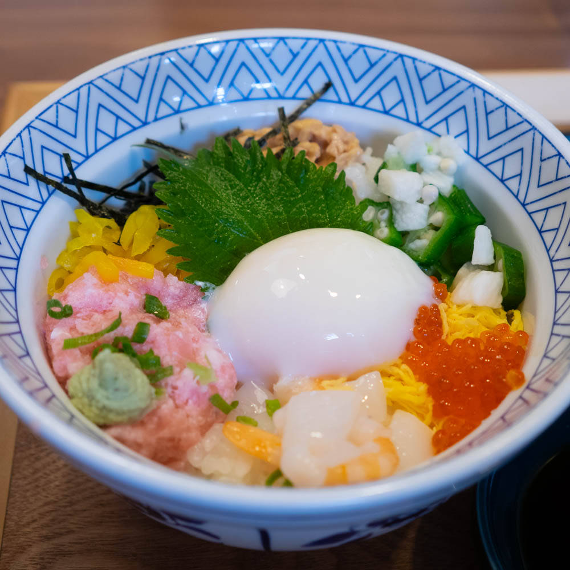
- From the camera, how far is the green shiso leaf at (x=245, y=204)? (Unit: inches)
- 8.9 inches
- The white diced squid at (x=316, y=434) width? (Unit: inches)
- 0.8 inches
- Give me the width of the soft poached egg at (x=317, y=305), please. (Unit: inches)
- 1.5 inches
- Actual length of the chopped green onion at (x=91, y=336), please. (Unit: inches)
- 0.6 inches
